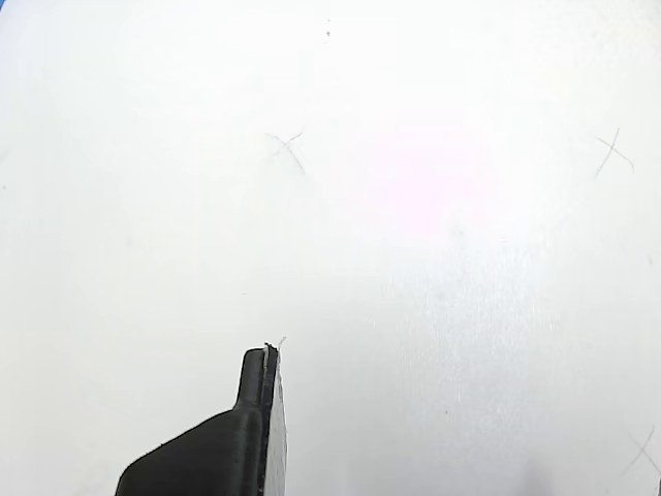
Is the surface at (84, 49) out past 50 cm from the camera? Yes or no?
no
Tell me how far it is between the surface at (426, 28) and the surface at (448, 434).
13.4 cm
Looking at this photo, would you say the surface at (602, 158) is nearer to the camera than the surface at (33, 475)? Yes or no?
no
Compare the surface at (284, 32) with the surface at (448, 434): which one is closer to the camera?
the surface at (448, 434)
